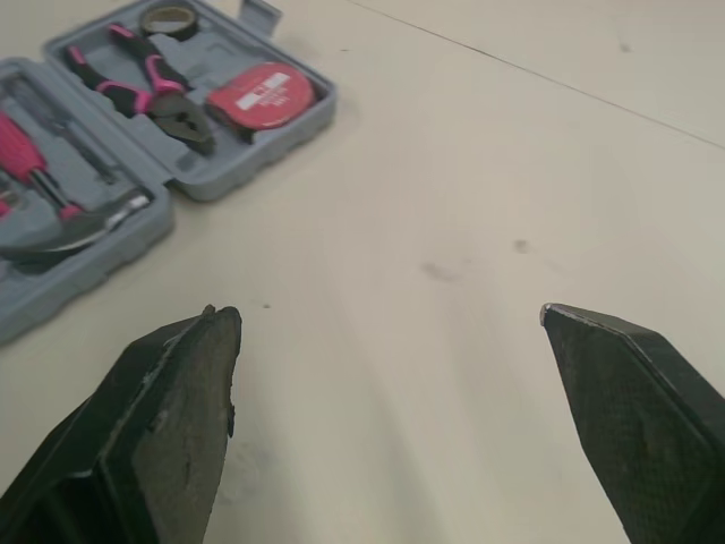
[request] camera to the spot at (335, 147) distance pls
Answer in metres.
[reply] ~0.300 metres
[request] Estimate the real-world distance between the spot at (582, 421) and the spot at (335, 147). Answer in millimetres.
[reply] ~252 millimetres
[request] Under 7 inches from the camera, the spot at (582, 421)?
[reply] yes
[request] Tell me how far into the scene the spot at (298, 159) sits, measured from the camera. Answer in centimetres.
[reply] ~29.4 centimetres
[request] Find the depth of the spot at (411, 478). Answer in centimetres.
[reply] ~18.8 centimetres
